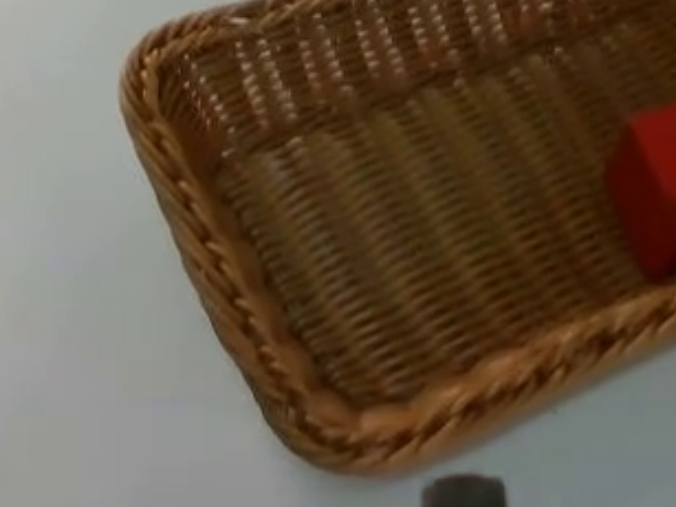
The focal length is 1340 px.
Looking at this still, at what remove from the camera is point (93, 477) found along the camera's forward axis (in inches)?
19.09

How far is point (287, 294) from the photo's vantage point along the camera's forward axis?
511mm

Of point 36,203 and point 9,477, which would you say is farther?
point 36,203

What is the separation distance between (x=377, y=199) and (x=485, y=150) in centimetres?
5.2

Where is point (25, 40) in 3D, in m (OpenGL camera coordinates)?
(-0.132, 0.090, -0.579)

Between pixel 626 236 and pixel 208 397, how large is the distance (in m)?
0.17

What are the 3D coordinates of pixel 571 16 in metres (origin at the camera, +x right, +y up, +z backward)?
(0.102, 0.104, -0.581)

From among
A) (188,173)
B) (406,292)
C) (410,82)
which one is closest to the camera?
(188,173)

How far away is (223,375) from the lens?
50.6cm

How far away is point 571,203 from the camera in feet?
1.76

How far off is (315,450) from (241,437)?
0.07m

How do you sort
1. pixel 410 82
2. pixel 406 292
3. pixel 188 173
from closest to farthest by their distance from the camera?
pixel 188 173 < pixel 406 292 < pixel 410 82

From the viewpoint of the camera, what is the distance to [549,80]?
57.0 cm

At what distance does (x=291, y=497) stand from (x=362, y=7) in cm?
19.1

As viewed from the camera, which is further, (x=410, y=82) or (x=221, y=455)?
(x=410, y=82)

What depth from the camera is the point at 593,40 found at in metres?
0.58

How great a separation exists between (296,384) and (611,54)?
0.763 feet

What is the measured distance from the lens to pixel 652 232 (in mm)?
504

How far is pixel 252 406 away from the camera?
50.1 centimetres

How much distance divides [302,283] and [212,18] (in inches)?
4.17

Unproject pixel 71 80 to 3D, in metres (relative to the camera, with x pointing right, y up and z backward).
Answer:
(-0.111, 0.073, -0.570)

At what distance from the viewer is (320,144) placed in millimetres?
547

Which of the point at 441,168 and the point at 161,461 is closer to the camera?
the point at 161,461
